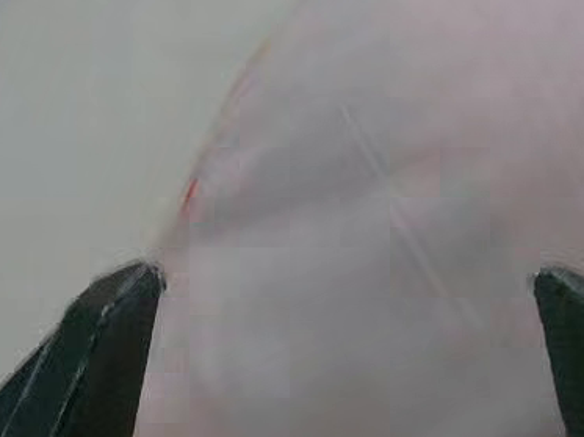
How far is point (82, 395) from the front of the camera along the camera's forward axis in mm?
77

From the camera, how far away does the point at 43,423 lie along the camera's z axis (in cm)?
7.2

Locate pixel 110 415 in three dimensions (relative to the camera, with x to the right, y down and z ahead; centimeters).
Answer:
(-2.4, 2.6, 8.8)

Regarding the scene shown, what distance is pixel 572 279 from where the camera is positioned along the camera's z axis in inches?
4.12

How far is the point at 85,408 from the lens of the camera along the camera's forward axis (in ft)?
0.257

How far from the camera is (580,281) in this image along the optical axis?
0.341 ft

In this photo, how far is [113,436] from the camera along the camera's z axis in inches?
3.52

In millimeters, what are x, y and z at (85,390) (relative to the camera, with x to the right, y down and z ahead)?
(-25, 21, 78)

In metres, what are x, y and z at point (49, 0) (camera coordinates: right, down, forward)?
(-0.344, -0.309, 0.882)

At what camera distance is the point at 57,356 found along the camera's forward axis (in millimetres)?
79

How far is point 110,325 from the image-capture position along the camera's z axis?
8.7cm

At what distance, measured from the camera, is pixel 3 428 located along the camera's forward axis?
70 mm
